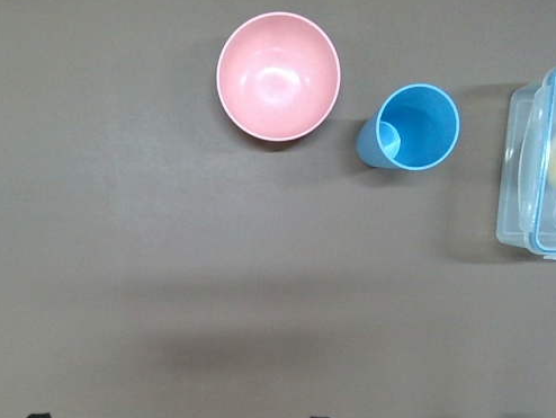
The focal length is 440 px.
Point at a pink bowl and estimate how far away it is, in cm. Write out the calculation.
Pixel: (279, 68)
Edges: (216, 76), (339, 76)
Span in pixels = 339 − 216 = 123 px
Actual span ≈ 13.5 cm
Distance from the camera = focal length × actual span / span in pixels = 440 × 13.5 / 123 = 48.3 cm
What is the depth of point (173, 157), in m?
0.536
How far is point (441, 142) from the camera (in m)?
0.447
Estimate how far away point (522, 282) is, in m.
0.556
